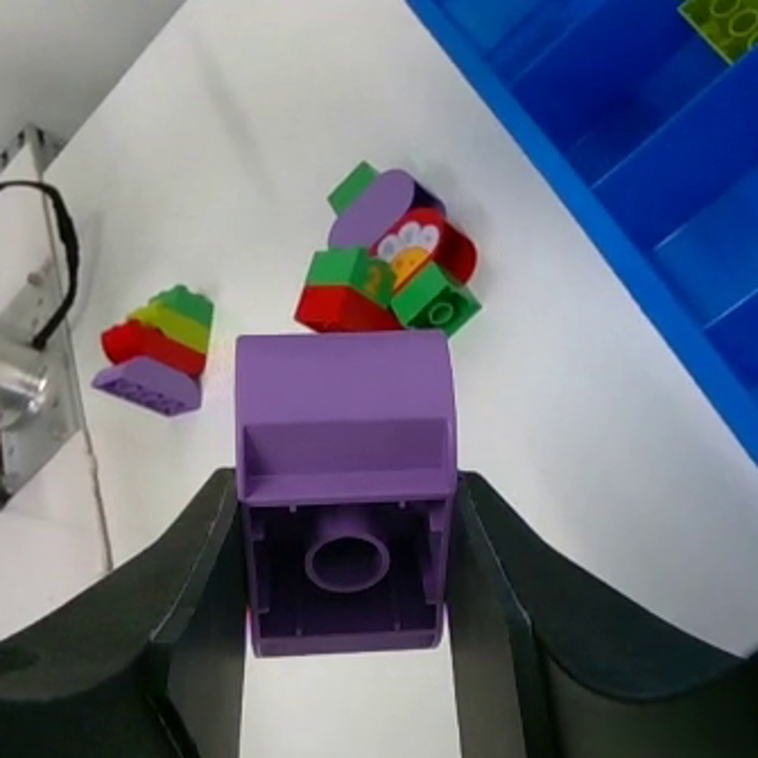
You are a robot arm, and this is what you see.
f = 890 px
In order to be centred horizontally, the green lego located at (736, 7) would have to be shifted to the left.
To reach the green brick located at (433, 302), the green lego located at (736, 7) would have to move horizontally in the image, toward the left.
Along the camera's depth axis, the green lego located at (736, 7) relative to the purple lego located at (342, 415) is farther.
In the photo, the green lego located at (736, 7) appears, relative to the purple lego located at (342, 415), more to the right.
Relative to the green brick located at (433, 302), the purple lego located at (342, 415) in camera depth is closer.
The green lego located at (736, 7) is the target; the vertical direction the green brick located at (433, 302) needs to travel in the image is up.
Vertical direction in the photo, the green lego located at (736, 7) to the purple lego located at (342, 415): down.
